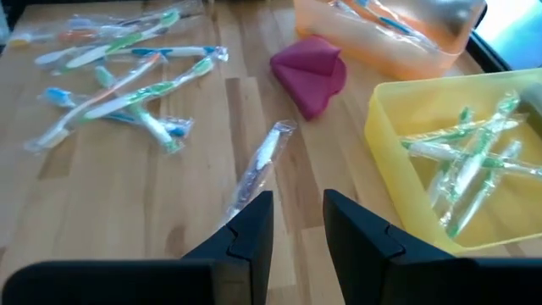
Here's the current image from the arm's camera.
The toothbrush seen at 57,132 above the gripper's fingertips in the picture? Yes.
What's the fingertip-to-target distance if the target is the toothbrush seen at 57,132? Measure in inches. Close to 13.4 in.
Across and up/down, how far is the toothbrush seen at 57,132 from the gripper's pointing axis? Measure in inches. The gripper should go 10.5 in to the left and 1.4 in down.
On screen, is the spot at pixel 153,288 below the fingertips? Yes.
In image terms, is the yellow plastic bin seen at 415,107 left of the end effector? no
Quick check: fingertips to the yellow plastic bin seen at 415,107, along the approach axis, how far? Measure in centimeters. Looks like 24.4 cm.
